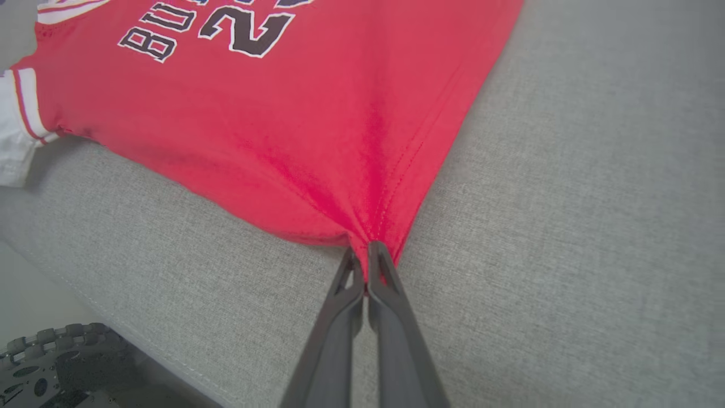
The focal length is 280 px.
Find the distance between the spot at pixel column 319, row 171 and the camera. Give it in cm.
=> Looks like 14.4 centimeters.
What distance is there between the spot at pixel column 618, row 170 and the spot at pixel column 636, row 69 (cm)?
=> That's roughly 7.0 centimeters.
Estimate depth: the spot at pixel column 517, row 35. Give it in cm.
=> The depth is 16.8 centimeters.
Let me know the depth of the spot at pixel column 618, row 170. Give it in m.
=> The camera is 0.131 meters from the spot at pixel column 618, row 170.
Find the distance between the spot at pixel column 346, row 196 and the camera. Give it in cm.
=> Close to 13.6 centimeters.
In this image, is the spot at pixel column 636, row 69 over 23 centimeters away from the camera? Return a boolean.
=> false
